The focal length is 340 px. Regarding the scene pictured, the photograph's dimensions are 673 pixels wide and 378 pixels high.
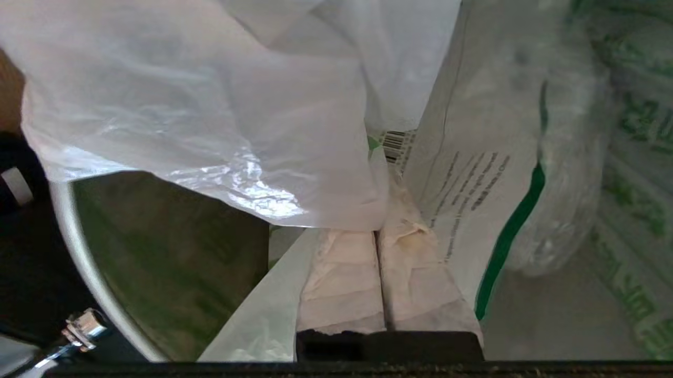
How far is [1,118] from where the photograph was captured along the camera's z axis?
413mm

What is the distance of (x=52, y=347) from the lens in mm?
297

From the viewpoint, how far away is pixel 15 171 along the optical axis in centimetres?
41.6

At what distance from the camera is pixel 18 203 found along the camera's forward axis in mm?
407

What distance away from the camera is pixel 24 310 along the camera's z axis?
0.30 metres

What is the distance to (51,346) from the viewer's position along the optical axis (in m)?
0.30

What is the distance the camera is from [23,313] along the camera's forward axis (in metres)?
0.30
